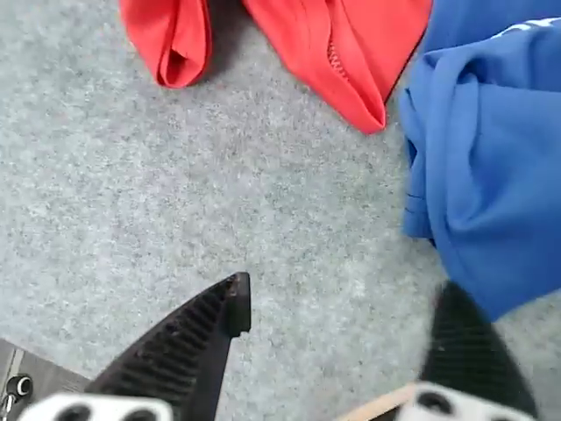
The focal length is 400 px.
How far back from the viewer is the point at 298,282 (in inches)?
8.59

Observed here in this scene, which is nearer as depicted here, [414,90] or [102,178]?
[414,90]

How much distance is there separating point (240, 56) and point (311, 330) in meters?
0.15

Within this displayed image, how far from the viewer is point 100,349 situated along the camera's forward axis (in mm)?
246

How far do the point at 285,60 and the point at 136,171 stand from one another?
10.0cm

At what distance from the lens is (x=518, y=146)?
16.4 centimetres

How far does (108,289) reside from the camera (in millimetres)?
237

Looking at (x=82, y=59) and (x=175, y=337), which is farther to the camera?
(x=82, y=59)

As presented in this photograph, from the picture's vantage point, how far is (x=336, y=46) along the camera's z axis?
0.18 m

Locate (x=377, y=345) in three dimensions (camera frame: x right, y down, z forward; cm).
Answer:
(5.8, 7.5, 21.8)

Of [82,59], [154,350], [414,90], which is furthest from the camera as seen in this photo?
[82,59]

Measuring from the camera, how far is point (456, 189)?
6.76 inches

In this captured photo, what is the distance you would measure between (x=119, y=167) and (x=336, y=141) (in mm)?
119

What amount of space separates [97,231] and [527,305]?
23.4cm

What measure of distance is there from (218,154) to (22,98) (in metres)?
0.12

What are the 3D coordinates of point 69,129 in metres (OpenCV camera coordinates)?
(-0.111, -0.043, 0.221)

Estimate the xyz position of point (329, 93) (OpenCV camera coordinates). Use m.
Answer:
(0.027, -0.052, 0.184)

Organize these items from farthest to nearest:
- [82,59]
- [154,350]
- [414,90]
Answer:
[82,59]
[414,90]
[154,350]

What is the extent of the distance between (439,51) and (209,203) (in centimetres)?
13.4

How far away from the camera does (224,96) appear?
0.675 ft

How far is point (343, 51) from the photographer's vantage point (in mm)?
183

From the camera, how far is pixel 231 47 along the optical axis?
0.20 m

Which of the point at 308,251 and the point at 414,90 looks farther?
the point at 308,251
